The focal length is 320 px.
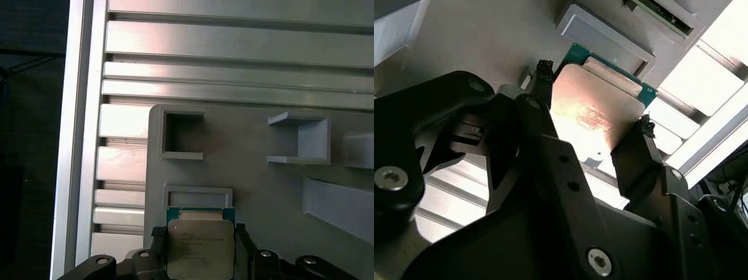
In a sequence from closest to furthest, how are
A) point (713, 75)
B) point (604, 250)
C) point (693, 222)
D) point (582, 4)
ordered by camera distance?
1. point (604, 250)
2. point (693, 222)
3. point (582, 4)
4. point (713, 75)

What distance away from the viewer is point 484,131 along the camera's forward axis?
106 millimetres

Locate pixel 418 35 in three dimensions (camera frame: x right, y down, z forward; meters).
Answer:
(-0.084, -0.062, 0.185)

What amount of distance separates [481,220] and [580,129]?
84 mm

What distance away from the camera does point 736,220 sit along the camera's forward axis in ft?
0.34

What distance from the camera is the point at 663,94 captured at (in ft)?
0.69

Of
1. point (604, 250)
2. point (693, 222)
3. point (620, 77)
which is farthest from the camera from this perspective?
point (620, 77)

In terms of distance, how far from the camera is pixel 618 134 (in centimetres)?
14.8

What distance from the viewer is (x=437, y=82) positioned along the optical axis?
98 mm

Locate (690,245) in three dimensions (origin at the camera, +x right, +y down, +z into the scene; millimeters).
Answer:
(33, 27, 80)

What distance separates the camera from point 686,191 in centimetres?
11.1

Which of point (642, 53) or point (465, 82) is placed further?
point (642, 53)

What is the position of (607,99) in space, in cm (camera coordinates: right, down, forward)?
(2.0, -1.8, 13.8)

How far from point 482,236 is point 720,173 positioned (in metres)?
1.37

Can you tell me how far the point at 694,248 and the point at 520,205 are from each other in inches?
1.77

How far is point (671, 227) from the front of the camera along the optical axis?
0.283 feet

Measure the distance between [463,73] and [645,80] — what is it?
12.3 cm

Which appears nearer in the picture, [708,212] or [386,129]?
[386,129]

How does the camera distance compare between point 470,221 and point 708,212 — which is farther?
point 470,221

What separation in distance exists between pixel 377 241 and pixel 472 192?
20.8cm

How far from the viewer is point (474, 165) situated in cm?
24.8

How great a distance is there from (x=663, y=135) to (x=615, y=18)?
0.10m

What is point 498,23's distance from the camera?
17.9 centimetres
